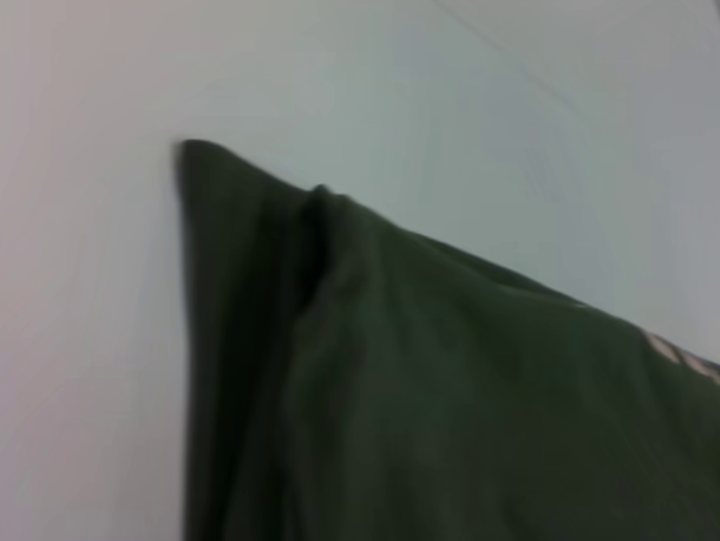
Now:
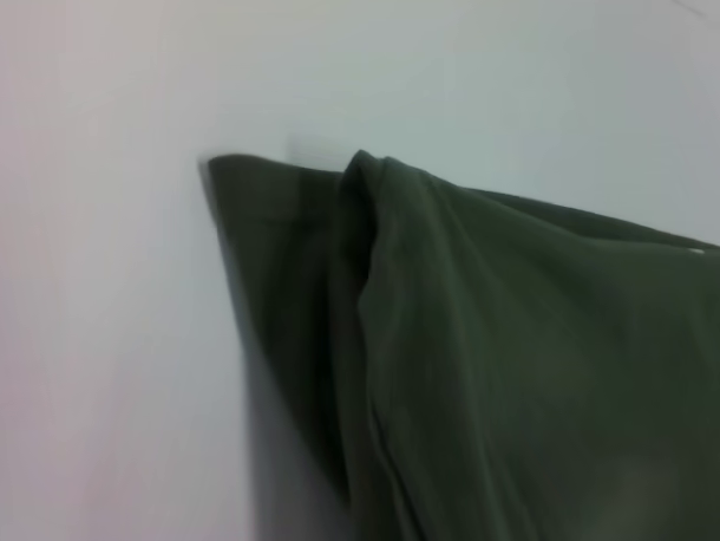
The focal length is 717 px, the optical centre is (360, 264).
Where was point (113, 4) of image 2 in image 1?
out of view
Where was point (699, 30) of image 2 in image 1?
[556, 108]
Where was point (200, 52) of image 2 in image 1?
[98, 24]
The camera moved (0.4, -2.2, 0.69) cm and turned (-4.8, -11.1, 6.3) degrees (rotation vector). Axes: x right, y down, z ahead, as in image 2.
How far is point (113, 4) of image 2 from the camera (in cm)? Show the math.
In image 1: out of view, so can't triangulate
Estimated depth ≈ 22.3 cm
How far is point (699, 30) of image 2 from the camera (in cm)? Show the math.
In image 1: (556, 108)
Lens distortion: small
Without the rotation = (556, 108) rotated by (4.8, 11.1, -6.3) degrees = (698, -2)
Shift in y = -2 - 30 = -32 px
Pixels from centre = -2 - 264 = -266 px
Depth = (focal length * move down - pixels from centre * move ahead) / shift = (717 * (-2.2) - (-266) * 0.69) / (-32) = (-1577.4 - (-183.54)) / (-32) = -1393.86 / (-32) = 43.6 cm
